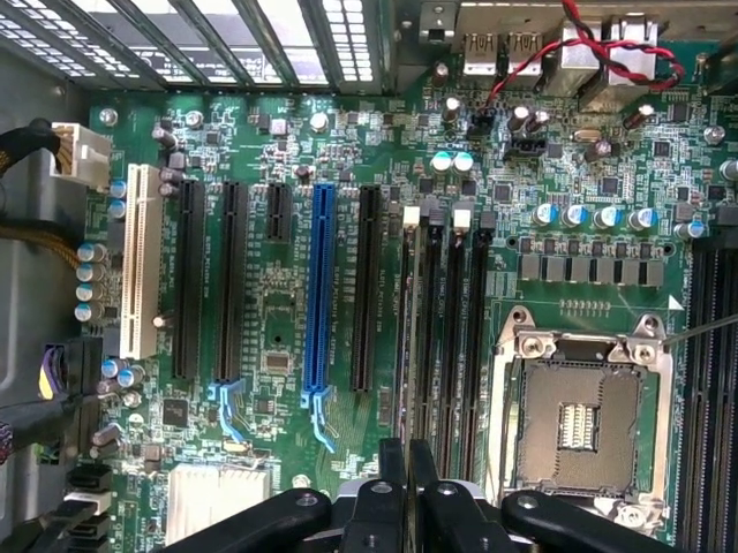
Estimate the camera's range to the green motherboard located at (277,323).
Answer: 8.2 inches
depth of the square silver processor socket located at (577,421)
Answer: 7.8 inches
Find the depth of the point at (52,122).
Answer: 7.9 inches
